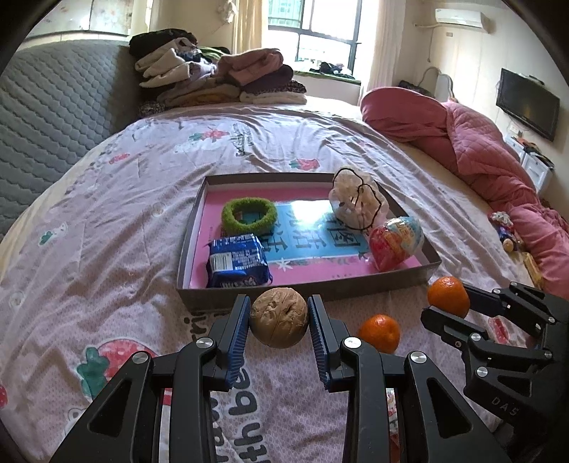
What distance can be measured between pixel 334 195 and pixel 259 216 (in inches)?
4.38

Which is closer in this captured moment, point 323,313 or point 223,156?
point 323,313

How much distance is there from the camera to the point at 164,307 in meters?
0.195

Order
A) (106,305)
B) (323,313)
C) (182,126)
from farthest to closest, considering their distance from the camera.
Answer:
(182,126), (106,305), (323,313)

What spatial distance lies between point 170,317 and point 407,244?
0.866ft

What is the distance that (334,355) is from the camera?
0.241 feet

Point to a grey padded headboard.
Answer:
(46,117)

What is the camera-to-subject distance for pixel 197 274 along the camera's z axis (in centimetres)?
22.4

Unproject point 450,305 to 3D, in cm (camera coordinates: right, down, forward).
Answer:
(11.7, 4.3, 11.5)

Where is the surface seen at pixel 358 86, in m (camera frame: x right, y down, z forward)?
(1.050, -2.136, 2.276)

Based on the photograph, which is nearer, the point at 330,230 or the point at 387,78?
the point at 330,230

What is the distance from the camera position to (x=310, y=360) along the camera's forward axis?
169 millimetres

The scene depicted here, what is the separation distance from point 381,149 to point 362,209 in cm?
42.5

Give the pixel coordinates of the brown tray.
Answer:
[302, 287]

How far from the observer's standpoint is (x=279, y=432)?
12.3 cm

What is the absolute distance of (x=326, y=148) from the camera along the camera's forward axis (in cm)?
52.9

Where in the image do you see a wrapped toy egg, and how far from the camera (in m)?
(395, 242), 0.223 m

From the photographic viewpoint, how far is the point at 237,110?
2.423 feet

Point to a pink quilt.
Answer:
(480,142)

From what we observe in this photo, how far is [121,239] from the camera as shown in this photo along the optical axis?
24.7 centimetres

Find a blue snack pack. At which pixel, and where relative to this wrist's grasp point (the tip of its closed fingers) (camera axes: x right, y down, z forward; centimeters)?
(238, 261), offset (-4.1, -1.8, 7.9)

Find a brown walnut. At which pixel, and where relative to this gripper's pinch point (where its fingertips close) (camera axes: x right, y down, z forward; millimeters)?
[278, 317], offset (-1, 1, -27)

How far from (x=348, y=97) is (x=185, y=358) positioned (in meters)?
3.224
